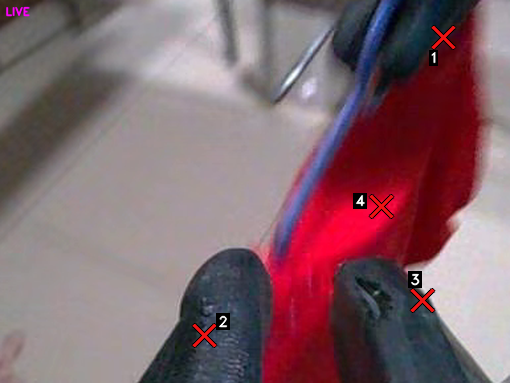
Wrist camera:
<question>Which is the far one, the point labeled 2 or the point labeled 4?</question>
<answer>the point labeled 4</answer>
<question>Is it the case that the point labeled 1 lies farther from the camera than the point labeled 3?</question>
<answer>yes</answer>
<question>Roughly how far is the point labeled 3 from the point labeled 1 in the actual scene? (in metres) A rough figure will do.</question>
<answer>about 0.15 metres</answer>
